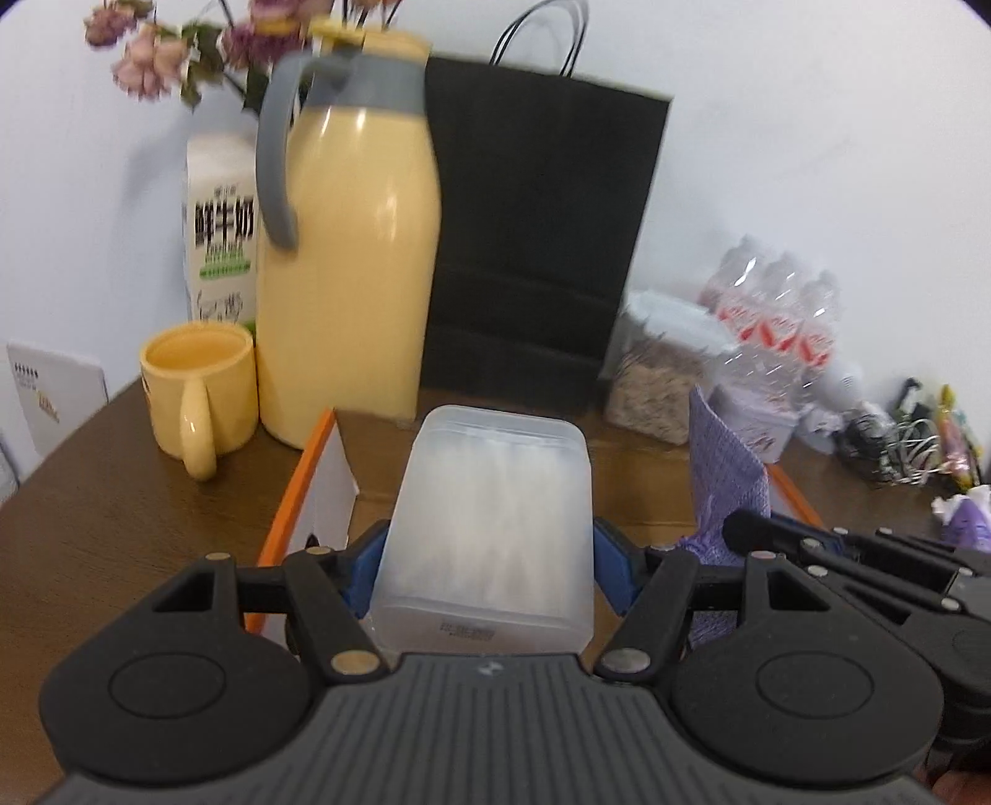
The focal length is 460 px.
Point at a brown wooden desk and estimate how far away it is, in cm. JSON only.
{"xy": [124, 496], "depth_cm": 24.9}
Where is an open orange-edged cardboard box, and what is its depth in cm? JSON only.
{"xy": [310, 490], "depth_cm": 21.9}
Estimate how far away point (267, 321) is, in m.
0.30
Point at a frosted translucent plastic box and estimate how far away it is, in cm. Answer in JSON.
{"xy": [490, 527], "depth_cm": 12.6}
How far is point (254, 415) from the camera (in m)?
0.34
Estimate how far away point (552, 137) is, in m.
0.35
